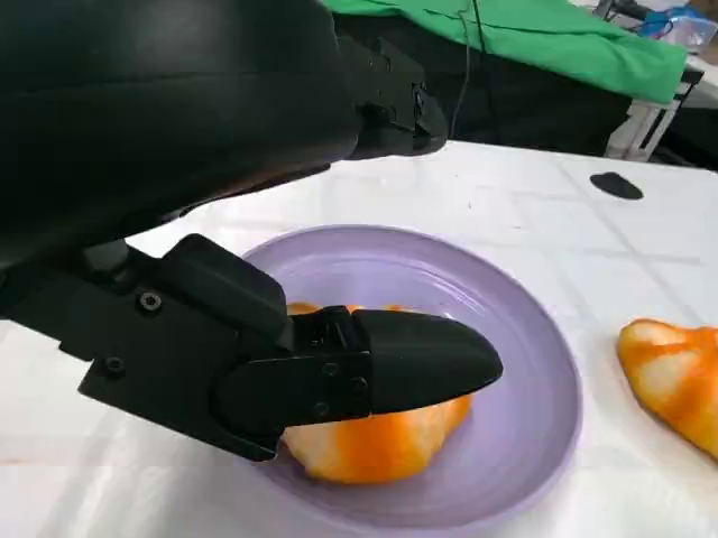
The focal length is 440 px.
point (376, 243) depth from viewpoint - 308 mm.
spatial distance point (376, 243) to point (488, 112) - 509 mm.
point (215, 457) depth from viewpoint - 195 mm.
camera range to point (562, 237) - 395 mm.
depth at point (488, 112) - 714 mm.
